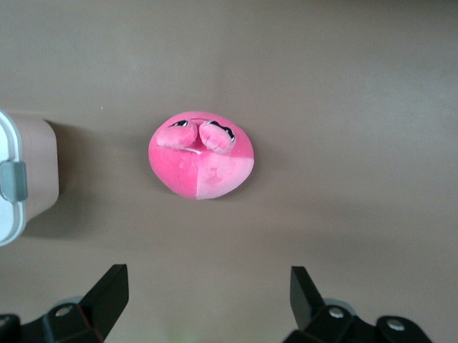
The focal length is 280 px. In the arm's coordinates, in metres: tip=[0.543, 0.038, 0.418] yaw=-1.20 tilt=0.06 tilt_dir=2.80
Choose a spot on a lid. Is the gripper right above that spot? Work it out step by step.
Lid: pixel (13, 176)
Where the gripper would land: (229, 179)
Error right in the image ≈ -0.327 m
Error up in the image ≈ 0.017 m
Image right, in the arm's axes = (cos(yaw), sin(yaw)) = (cos(-1.20), sin(-1.20)) = (0.362, -0.932)
Image up, in the arm's axes = (-sin(yaw), cos(yaw)) = (0.932, 0.362)
Move = error right · image right + error up · image up = -0.327 · (0.362, -0.932) + 0.017 · (0.932, 0.362) = (-0.103, 0.311) m
New position = tip + move = (0.543, 0.038) + (-0.103, 0.311) = (0.440, 0.349) m
Distance to move = √((-0.103)² + 0.311²) = 0.328 m
Lined up (within 0.02 m)? 0.328 ≥ 0.02, so no
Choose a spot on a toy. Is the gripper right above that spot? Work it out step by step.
Toy: pixel (201, 153)
Where the gripper would land: (229, 179)
Error right in the image ≈ -0.040 m
Error up in the image ≈ 0.046 m
Image right, in the arm's axes = (cos(yaw), sin(yaw)) = (cos(-1.20), sin(-1.20)) = (0.362, -0.932)
Image up, in the arm's axes = (-sin(yaw), cos(yaw)) = (0.932, 0.362)
Move = error right · image right + error up · image up = -0.040 · (0.362, -0.932) + 0.046 · (0.932, 0.362) = (0.028, 0.054) m
New position = tip + move = (0.543, 0.038) + (0.028, 0.054) = (0.571, 0.092) m
Distance to move = √(0.028² + 0.054²) = 0.061 m
Lined up (within 0.02 m)? 0.061 ≥ 0.02, so no
